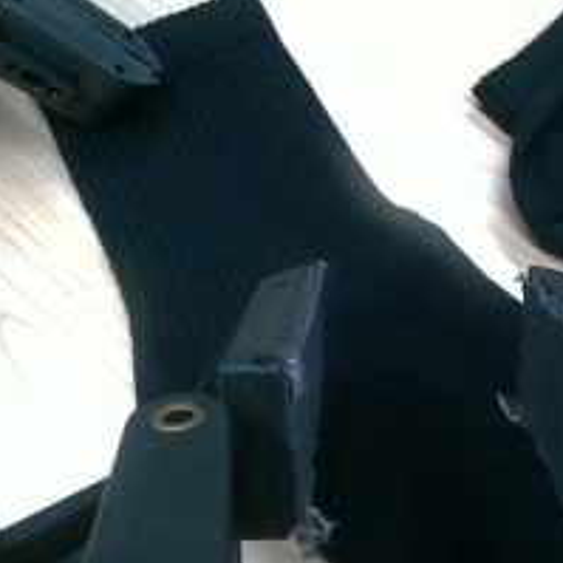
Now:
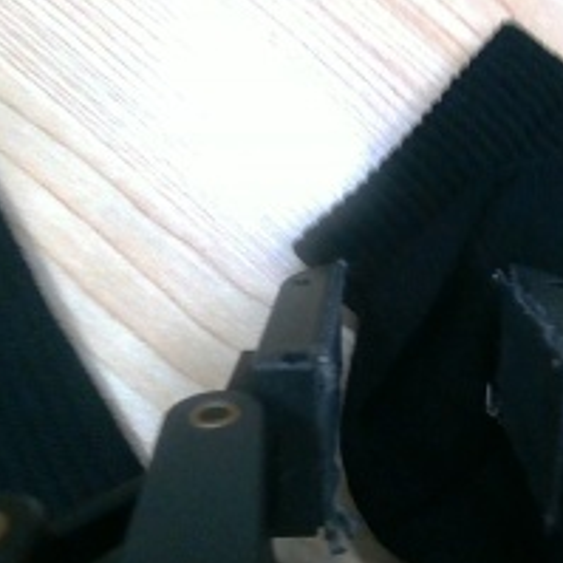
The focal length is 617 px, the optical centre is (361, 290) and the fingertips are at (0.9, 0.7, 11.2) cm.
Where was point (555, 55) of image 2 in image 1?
out of view
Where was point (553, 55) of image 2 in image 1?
out of view
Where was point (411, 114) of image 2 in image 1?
[539, 30]
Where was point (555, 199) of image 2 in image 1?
out of view
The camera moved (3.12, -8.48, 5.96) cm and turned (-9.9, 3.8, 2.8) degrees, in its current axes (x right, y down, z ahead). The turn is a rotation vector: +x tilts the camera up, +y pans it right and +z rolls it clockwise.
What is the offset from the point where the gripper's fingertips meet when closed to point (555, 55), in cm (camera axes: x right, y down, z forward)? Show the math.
In image 1: out of view, so can't triangulate
Estimated depth ≈ 13.3 cm
Right of the camera = (x - centre x) × depth / focal length = (555 - 361) × 13.3 / 617 = 4.2 cm
Down from the camera = (y - centre y) × depth / focal length = (55 - 290) × 13.3 / 617 = -5.1 cm
From the fingertips = (right, down, depth) - fingertips = (4.2, -5.1, 13.3) - (0.9, 0.7, 11.2) = (3.3, -5.8, 2.1) cm
Would closing now pinch that exact spot? no
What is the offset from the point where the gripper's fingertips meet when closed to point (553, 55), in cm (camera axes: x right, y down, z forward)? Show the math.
In image 1: out of view, so can't triangulate
Estimated depth ≈ 13.3 cm
Right of the camera = (x - centre x) × depth / focal length = (553 - 361) × 13.3 / 617 = 4.1 cm
Down from the camera = (y - centre y) × depth / focal length = (55 - 290) × 13.3 / 617 = -5.1 cm
From the fingertips = (right, down, depth) - fingertips = (4.1, -5.1, 13.3) - (0.9, 0.7, 11.2) = (3.2, -5.8, 2.1) cm
Would closing now pinch that exact spot? no
